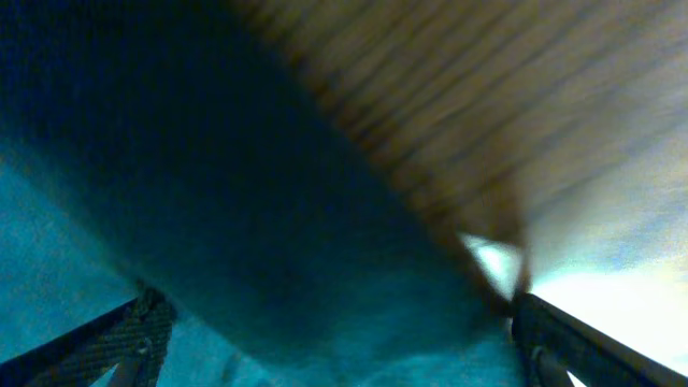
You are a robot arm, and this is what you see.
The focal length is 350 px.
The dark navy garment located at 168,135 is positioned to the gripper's left.
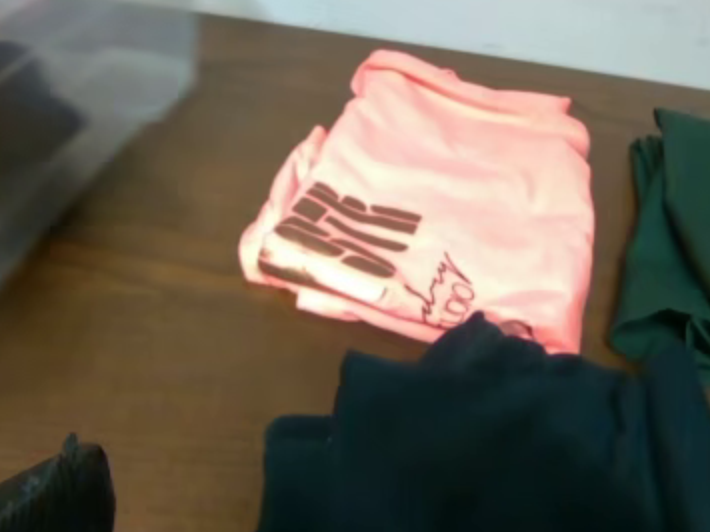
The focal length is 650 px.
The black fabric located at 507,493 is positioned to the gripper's right.
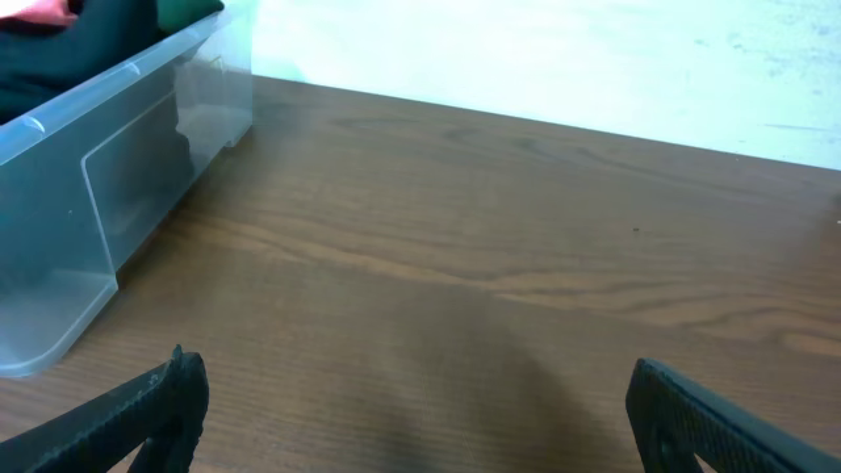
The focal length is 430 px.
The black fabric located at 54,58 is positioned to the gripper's left.
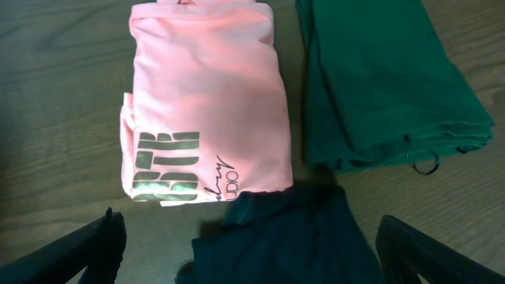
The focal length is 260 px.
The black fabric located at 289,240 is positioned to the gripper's right.
